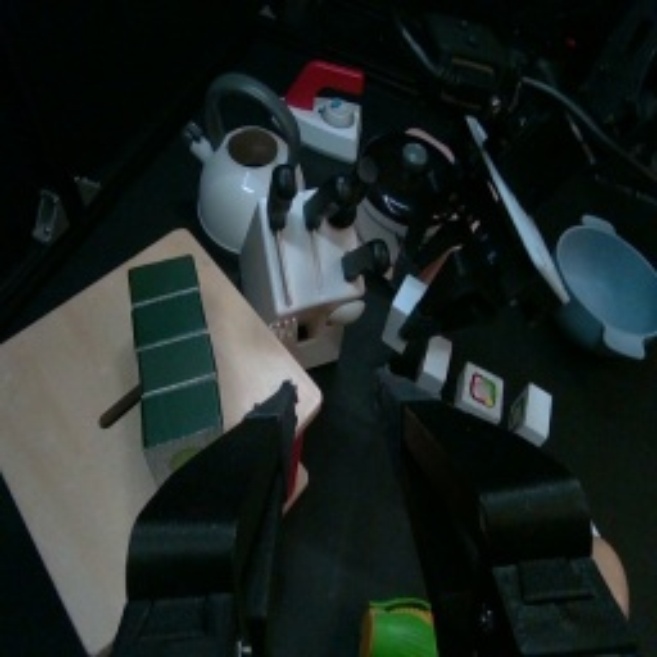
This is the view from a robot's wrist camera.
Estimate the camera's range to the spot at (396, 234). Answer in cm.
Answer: Roughly 43.7cm.
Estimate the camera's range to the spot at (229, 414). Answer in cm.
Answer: Roughly 26.0cm.
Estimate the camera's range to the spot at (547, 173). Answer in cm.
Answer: Roughly 24.1cm.
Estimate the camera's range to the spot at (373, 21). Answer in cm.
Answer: Roughly 74.6cm.
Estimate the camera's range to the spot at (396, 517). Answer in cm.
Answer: Roughly 34.8cm.
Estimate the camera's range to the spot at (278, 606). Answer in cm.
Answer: Roughly 30.5cm.
